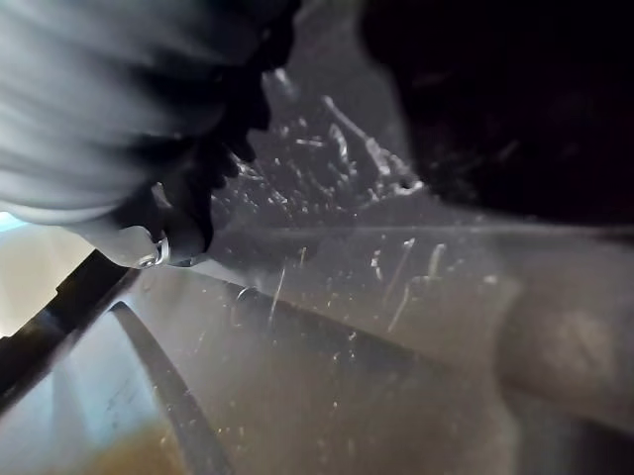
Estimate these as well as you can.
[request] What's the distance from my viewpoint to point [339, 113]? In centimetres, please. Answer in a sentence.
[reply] Point [339, 113] sits 6.4 cm from the camera.
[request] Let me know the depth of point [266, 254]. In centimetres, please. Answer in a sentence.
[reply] The depth of point [266, 254] is 9.2 cm.
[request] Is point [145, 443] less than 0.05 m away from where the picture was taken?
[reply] No
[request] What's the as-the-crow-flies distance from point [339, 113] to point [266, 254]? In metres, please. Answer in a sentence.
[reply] The distance from point [339, 113] to point [266, 254] is 0.044 m.
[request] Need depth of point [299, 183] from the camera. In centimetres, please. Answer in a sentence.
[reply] The distance from the camera to point [299, 183] is 7.8 cm.
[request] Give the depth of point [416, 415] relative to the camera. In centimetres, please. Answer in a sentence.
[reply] Point [416, 415] sits 4.3 cm from the camera.
